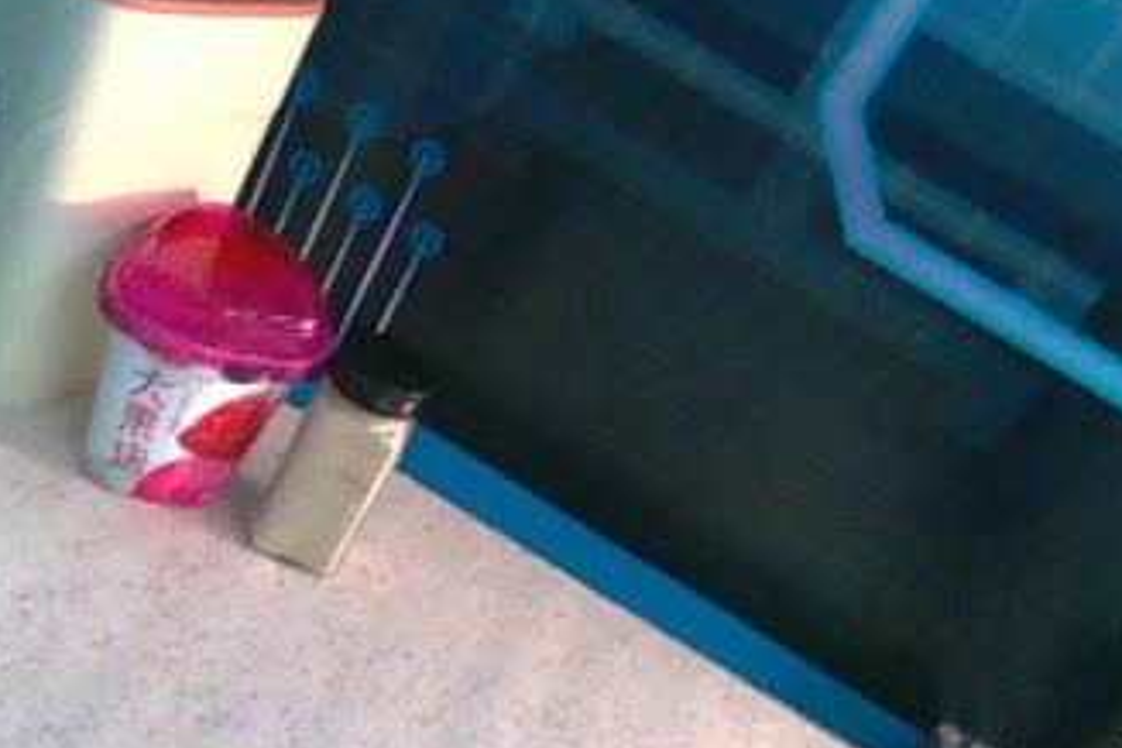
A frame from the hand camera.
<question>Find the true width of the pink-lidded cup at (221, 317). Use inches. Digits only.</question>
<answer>3.4</answer>
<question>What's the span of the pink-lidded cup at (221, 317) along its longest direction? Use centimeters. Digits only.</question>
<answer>13.0</answer>
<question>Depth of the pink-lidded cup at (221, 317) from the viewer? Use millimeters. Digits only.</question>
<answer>521</answer>
